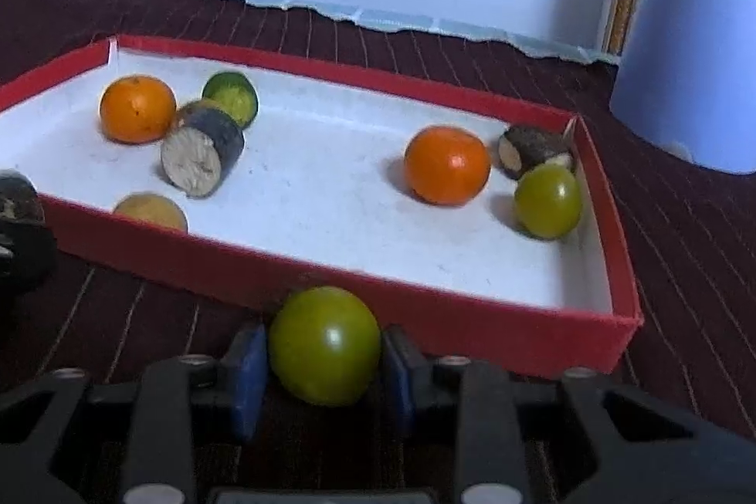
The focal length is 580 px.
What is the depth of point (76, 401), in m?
0.076
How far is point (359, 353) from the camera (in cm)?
12.6
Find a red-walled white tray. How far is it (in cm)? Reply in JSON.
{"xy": [313, 204], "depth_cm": 26.6}
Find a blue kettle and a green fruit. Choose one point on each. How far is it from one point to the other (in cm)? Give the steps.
Blue kettle: pixel (708, 79), depth ≈ 34.2 cm
Green fruit: pixel (326, 336), depth ≈ 12.5 cm
Gap across the image ≈ 30.1 cm
Depth gap = 34.2 - 12.5 = 21.7 cm
Total distance = √(gap across the image² + depth gap²) = √(30.1² + 21.7²) = 37.1 cm
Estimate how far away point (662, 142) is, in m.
0.377
